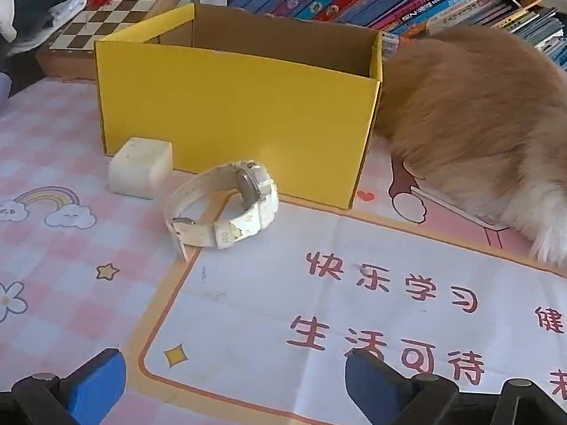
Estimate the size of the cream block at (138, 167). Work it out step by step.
True size: about 5.7 cm
Edges: (108, 163), (172, 172)
Size in the image = sqrt((172 - 108)^2 + (172 - 163)^2) = 65 px
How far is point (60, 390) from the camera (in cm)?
8.9
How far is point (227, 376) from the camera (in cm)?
23.5
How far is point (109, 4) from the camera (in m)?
0.567
